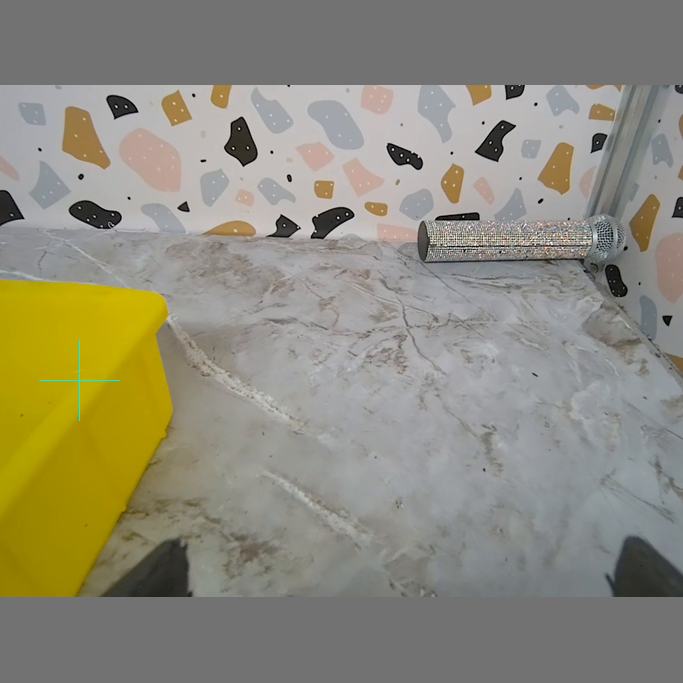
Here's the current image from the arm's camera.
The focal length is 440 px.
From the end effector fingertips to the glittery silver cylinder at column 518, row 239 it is 15 inches.
